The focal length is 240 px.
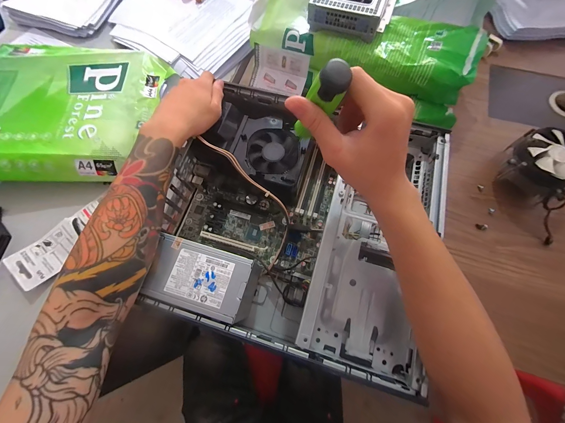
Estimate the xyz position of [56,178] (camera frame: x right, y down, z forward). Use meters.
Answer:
(-0.370, -0.054, 0.390)

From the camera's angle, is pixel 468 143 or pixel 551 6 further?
pixel 551 6

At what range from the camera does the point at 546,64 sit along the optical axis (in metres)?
0.562

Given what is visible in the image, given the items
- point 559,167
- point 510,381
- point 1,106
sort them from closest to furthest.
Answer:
point 510,381 < point 559,167 < point 1,106

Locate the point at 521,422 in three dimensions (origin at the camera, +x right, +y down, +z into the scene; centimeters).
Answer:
(20.3, 18.0, 20.2)

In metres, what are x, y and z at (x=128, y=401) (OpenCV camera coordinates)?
(-0.648, 0.800, 1.001)

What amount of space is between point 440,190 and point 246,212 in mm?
284

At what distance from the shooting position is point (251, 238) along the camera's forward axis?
0.385 m

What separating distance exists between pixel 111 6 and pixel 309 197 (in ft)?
2.287

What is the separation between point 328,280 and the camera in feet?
1.003

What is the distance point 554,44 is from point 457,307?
81.6 cm

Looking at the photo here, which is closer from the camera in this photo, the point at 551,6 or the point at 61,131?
the point at 61,131

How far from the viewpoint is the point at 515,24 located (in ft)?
1.780

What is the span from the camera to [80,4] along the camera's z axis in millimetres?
639

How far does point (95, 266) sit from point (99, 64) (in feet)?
1.358

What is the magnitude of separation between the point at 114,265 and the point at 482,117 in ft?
2.187

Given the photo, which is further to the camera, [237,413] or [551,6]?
[551,6]

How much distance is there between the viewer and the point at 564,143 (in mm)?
379

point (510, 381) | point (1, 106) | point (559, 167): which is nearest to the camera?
point (510, 381)

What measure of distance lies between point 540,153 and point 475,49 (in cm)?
19.2

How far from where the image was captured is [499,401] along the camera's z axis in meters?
0.211

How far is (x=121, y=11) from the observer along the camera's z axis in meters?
0.586

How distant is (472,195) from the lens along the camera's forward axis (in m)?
0.414
